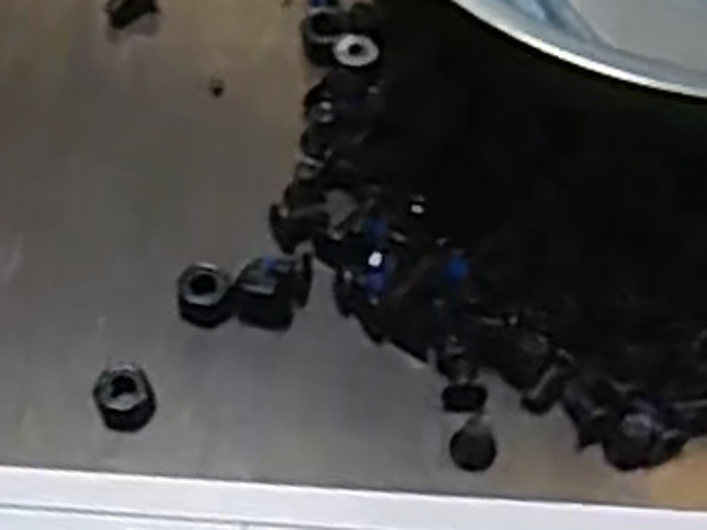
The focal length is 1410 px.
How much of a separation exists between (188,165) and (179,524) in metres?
0.12

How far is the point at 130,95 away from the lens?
1.480ft

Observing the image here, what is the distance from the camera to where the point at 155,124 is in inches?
17.55

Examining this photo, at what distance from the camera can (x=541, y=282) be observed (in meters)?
0.40

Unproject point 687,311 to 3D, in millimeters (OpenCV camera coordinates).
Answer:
(91, 13, 394)

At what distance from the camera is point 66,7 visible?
469mm

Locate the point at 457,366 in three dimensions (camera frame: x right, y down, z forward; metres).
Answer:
(0.029, 0.029, 0.399)

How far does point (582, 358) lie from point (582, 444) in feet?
0.08

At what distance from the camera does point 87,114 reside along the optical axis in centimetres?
44.7

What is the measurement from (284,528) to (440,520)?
0.139ft

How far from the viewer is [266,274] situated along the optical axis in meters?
0.41

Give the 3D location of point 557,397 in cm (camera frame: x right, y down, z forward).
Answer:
(5.7, 3.7, 39.8)

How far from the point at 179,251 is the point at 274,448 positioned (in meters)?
0.07

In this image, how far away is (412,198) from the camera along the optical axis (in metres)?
0.41

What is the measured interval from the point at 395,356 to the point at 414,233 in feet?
0.12

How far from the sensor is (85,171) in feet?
1.43

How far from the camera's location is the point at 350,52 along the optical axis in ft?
1.45
